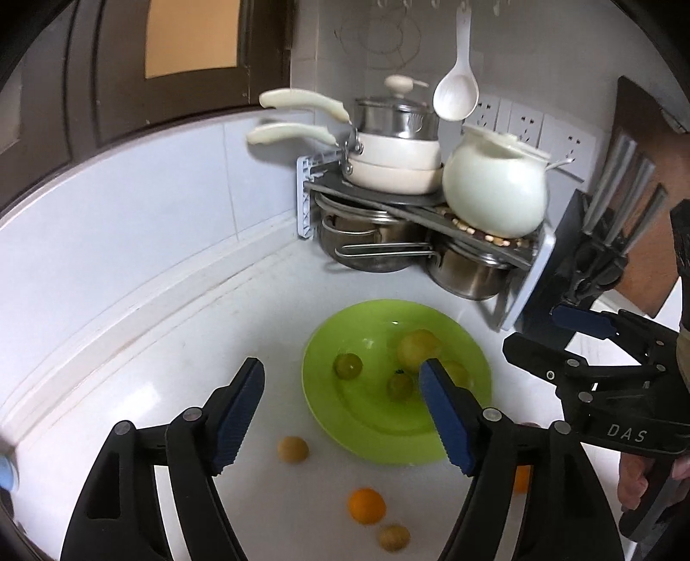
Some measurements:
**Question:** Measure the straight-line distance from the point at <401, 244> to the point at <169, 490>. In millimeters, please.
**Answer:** 437 millimetres.

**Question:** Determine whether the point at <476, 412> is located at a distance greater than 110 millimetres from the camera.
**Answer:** No.

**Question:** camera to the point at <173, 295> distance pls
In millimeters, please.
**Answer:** 336 millimetres.

